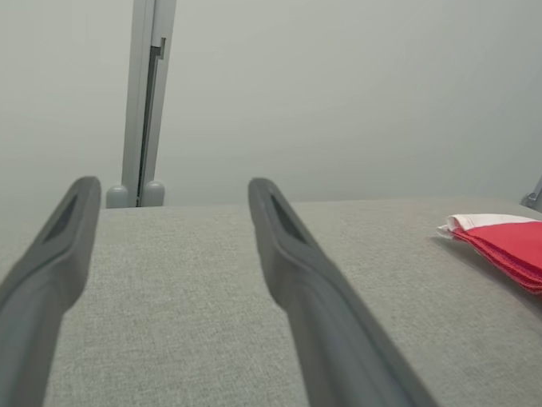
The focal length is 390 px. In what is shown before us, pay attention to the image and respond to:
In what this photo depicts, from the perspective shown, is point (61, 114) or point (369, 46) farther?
point (369, 46)

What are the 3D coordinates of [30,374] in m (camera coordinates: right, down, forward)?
(-0.038, 0.028, 0.059)

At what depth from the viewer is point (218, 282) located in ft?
1.056

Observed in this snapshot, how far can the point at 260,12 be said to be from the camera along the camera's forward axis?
633mm

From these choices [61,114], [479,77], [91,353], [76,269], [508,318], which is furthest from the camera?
[479,77]

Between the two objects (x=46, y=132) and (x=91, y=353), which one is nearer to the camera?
(x=91, y=353)

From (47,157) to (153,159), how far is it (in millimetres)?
184

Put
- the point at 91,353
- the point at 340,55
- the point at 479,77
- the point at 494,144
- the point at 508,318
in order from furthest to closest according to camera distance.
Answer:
the point at 494,144, the point at 479,77, the point at 340,55, the point at 508,318, the point at 91,353

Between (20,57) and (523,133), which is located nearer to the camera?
(20,57)

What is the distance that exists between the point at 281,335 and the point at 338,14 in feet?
1.956

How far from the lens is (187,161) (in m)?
0.720

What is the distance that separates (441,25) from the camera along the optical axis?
0.802m

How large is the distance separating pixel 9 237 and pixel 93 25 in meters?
0.359

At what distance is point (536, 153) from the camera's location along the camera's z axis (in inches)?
45.00

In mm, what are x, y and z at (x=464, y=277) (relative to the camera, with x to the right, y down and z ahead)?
(178, 68, 419)

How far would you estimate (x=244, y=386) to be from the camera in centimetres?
24.7

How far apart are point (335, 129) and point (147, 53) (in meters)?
0.412

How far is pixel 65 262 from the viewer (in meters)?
0.073

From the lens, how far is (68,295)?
0.076 meters

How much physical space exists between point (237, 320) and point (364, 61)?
62.8 centimetres

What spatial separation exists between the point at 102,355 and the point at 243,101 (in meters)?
0.549

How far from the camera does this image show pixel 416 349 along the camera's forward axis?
0.313m

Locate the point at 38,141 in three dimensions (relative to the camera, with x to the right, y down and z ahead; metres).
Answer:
(-0.371, -0.096, 0.568)
